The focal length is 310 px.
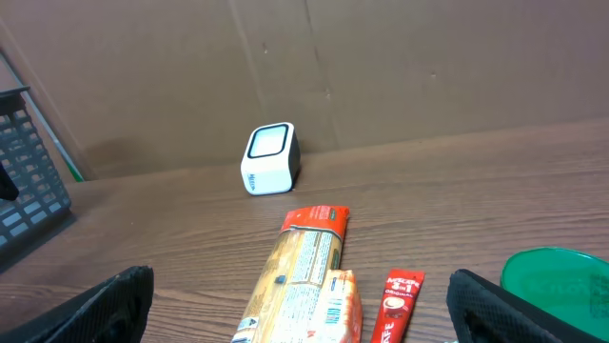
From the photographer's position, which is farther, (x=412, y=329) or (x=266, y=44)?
(x=266, y=44)

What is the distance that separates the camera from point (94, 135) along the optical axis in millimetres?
860

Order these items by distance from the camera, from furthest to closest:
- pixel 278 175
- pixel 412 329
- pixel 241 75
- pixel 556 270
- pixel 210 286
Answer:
pixel 241 75 > pixel 278 175 > pixel 210 286 > pixel 412 329 > pixel 556 270

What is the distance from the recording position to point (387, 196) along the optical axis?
0.45m

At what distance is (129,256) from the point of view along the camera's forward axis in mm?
481

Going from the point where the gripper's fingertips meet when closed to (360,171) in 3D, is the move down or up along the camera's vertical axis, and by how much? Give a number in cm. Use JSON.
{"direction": "up", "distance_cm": 3.2}

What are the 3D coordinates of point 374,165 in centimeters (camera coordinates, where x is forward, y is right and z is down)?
(54.3, 12.8, -0.9)

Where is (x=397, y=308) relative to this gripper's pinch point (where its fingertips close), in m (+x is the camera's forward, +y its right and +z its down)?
(0.170, 0.083, 0.084)

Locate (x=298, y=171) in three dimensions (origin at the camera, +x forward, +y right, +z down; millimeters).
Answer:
(604, -7, 1)

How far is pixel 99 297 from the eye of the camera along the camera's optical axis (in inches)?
2.83

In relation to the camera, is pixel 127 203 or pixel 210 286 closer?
pixel 210 286

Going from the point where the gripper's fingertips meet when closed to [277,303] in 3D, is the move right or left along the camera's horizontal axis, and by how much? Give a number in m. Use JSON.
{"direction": "left", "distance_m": 0.022}

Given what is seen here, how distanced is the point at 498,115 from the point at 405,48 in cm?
20.0

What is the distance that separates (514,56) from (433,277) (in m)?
0.40

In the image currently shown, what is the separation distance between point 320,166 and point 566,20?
1.435 ft

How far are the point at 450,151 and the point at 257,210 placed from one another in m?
0.34

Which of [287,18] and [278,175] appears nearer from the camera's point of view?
[278,175]

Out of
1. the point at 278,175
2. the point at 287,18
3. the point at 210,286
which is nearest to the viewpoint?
the point at 210,286

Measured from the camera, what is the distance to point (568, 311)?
0.17 metres

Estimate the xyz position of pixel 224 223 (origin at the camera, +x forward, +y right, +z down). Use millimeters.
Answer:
(496, -125, 85)

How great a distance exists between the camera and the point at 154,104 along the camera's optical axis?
0.74 meters

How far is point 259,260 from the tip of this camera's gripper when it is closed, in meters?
0.31

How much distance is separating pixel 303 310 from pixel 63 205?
0.62m

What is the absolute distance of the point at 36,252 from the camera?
22.68 inches

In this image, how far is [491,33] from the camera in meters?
0.48

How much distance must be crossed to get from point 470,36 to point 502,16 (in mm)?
48

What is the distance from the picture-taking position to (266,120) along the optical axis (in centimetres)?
67.2
